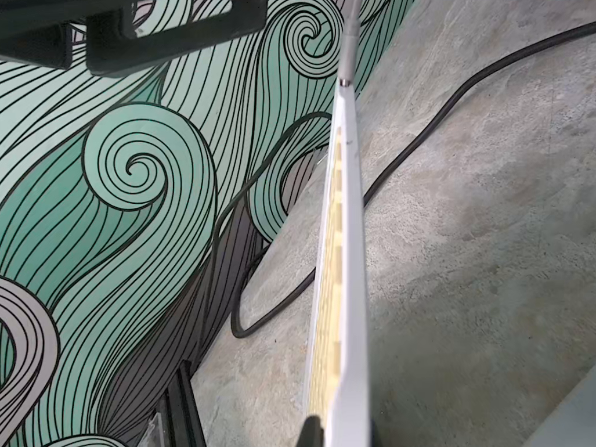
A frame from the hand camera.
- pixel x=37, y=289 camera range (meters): 0.496
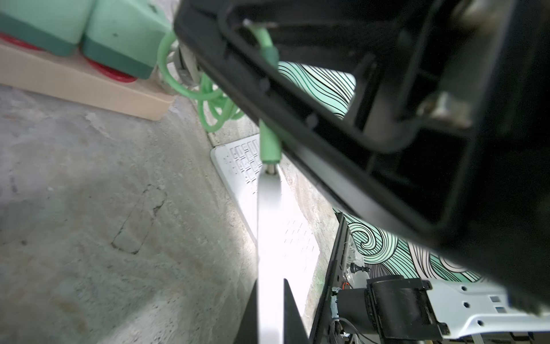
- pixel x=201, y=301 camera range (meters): 0.169
